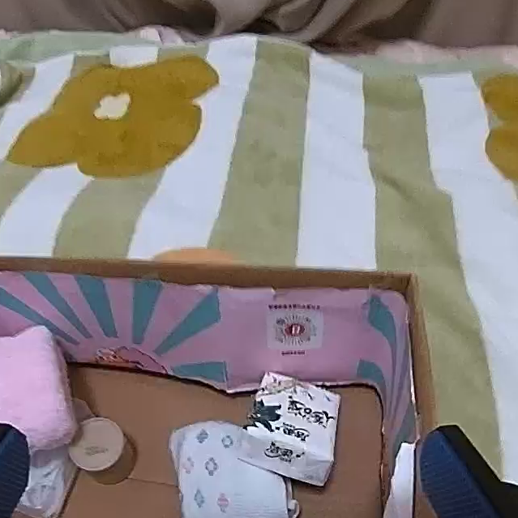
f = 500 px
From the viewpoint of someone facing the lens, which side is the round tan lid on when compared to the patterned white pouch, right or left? right
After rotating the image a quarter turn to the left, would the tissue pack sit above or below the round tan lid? above
